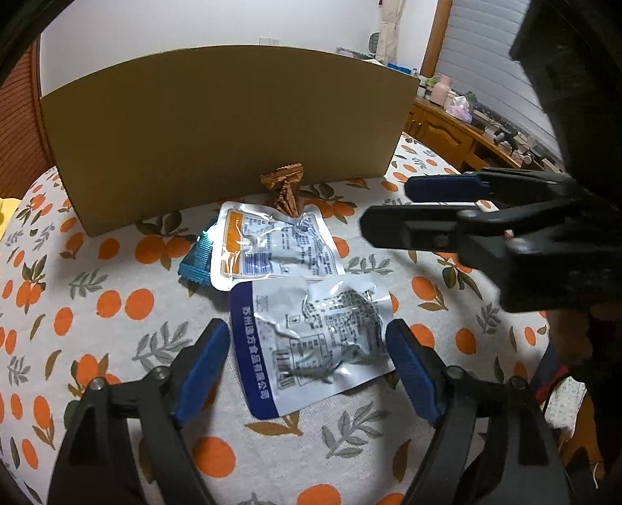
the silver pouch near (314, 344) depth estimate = 4.2 inches
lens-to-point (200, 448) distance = 3.0 inches
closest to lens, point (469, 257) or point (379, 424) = point (469, 257)
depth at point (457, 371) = 2.7 inches
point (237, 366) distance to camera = 4.3 inches
